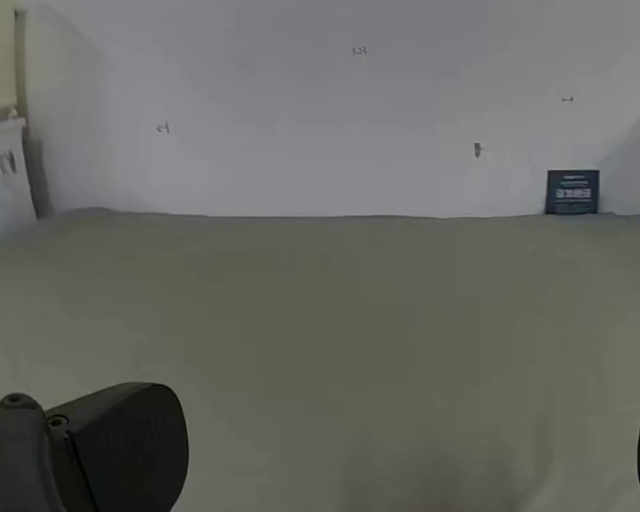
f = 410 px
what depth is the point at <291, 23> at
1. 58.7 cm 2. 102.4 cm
2.
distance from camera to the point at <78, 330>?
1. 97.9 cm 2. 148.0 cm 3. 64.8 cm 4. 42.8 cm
3.
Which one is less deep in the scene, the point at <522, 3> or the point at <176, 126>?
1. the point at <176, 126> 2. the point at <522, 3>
2.
